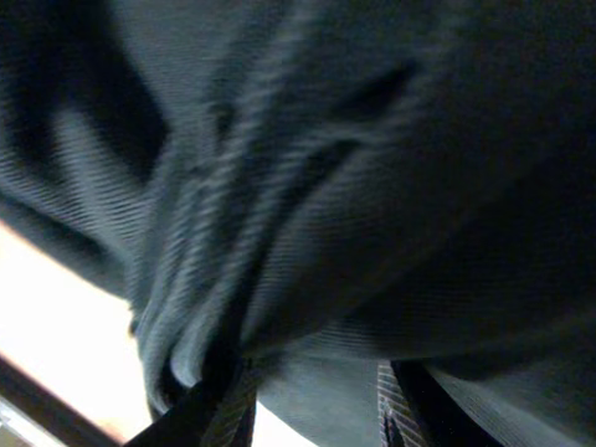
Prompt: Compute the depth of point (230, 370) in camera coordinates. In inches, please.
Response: Around 3.2 in.

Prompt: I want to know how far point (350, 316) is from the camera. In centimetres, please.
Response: Around 9.1 cm.

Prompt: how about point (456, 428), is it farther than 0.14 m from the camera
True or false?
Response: False.

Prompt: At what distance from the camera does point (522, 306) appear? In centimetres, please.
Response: Around 8.0 cm.

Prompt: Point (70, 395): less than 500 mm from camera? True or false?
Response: True.

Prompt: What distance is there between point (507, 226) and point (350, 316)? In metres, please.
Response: Around 0.038 m.

